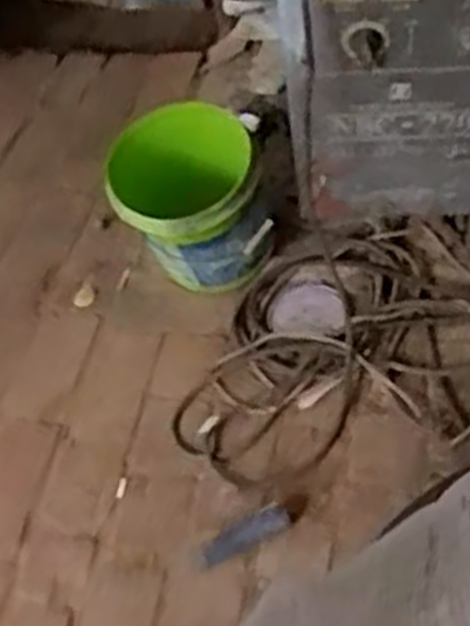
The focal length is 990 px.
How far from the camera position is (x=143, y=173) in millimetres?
1723

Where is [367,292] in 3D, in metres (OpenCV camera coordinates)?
(0.239, -0.037, 1.763)

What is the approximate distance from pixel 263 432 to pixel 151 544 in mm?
247

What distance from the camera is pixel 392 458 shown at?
159.5 centimetres

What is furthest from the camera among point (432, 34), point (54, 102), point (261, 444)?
point (54, 102)

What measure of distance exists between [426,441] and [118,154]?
28.62 inches

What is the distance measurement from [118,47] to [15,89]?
0.910ft

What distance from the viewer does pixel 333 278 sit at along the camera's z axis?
1762 mm

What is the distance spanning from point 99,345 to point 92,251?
22.9 centimetres

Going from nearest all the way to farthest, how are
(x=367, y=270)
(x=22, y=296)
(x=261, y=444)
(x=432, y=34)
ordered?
(x=432, y=34)
(x=261, y=444)
(x=367, y=270)
(x=22, y=296)

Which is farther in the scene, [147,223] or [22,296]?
[22,296]

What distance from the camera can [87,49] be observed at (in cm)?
239.4

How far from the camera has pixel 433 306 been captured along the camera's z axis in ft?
5.463

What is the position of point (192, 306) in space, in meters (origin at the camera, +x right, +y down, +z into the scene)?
(-0.074, -0.013, 1.798)

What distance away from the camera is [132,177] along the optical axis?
5.662 ft

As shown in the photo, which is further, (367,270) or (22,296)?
(22,296)

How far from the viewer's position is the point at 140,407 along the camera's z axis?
66.74 inches

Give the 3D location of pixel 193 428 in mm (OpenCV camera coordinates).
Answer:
(-64, 185, 1618)

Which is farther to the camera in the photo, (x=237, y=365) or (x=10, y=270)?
(x=10, y=270)

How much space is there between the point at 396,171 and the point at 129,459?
2.135 feet

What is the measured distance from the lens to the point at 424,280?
5.609 ft

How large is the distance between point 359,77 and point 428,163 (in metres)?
0.223

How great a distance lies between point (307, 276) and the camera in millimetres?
1793
